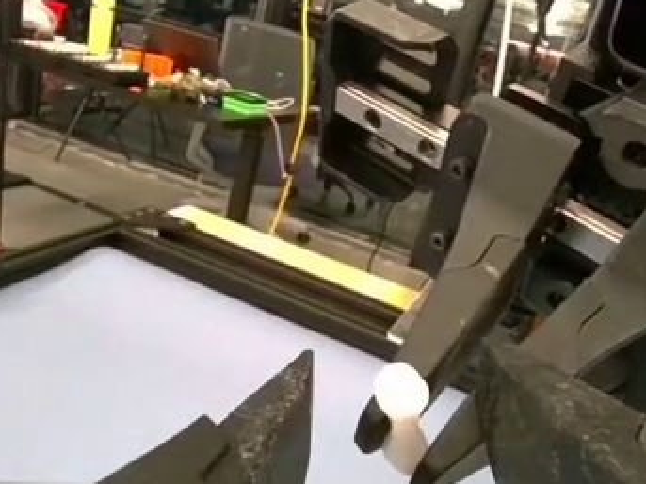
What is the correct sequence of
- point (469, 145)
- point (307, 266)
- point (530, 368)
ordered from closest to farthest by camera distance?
point (530, 368)
point (469, 145)
point (307, 266)

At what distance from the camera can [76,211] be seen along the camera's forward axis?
255.4cm

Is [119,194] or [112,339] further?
[119,194]

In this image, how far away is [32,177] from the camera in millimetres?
2770

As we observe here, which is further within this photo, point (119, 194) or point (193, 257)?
point (119, 194)

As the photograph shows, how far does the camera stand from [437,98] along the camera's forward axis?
0.602 feet

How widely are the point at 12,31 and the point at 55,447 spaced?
199.6 centimetres

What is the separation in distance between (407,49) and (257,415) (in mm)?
139

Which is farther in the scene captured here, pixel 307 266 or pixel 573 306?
pixel 307 266

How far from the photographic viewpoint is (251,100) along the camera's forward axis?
2.209 metres

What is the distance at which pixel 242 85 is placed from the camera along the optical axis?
2.301 meters

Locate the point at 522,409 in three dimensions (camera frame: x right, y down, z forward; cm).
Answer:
(2.8, 2.4, 8.5)

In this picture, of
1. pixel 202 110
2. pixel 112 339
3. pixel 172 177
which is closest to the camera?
pixel 112 339

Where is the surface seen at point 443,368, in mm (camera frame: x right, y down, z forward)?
(22, 24, 113)

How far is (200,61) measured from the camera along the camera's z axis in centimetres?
226.0

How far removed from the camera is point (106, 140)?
3.345 meters

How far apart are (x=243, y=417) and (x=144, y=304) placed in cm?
45.6

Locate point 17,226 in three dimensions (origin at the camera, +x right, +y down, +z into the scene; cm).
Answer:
(-114.1, -5.6, 228.4)

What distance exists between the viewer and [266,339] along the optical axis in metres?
0.498

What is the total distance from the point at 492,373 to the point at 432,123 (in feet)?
0.336

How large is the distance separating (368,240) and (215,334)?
2.337 meters

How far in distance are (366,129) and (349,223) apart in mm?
2761

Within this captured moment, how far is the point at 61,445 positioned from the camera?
1.092 ft
